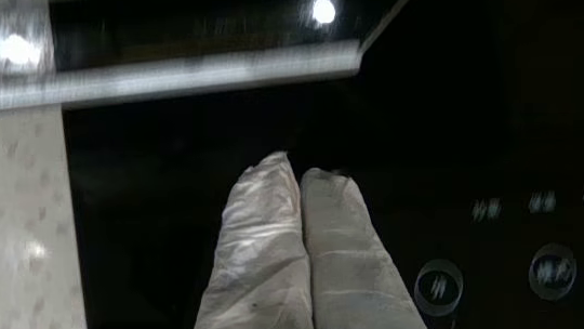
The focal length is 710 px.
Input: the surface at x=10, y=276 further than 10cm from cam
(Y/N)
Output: Y
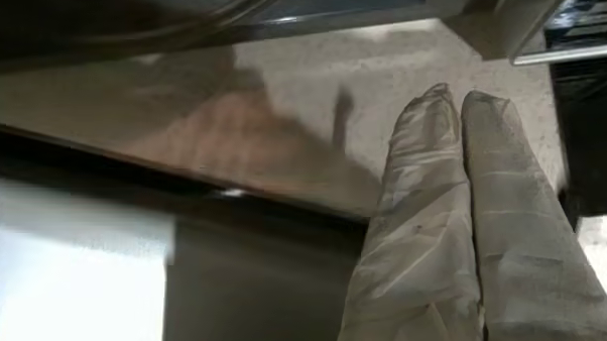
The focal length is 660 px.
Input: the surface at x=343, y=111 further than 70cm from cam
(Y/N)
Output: N
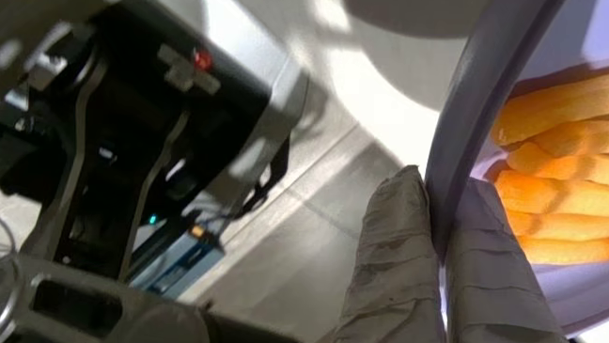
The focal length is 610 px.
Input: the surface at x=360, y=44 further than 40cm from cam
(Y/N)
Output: N
